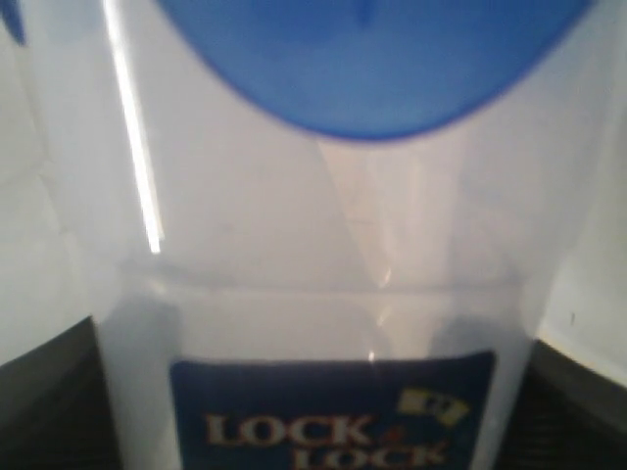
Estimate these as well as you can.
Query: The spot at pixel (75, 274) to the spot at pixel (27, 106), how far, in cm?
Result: Approx. 11.5 cm.
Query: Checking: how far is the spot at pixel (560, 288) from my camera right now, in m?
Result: Approx. 0.191 m.
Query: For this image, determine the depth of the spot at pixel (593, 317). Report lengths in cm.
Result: Approx. 17.9 cm.
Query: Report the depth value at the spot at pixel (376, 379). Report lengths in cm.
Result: Approx. 7.5 cm.
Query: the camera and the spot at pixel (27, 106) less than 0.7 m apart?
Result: Yes.
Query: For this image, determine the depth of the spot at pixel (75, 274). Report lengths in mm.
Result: Approx. 334 mm.
